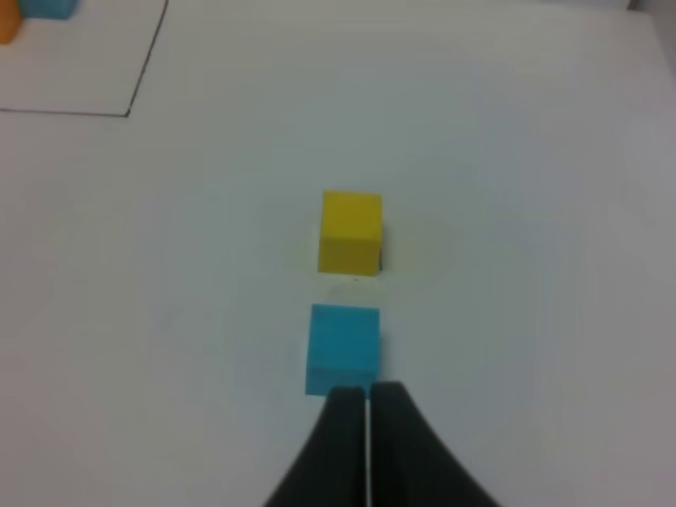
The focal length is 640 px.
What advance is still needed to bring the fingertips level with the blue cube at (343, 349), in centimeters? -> About 20.8 cm along the axis.
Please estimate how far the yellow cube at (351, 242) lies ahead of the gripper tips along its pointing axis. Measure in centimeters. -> Roughly 27.8 cm.
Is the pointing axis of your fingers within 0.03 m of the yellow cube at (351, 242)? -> no
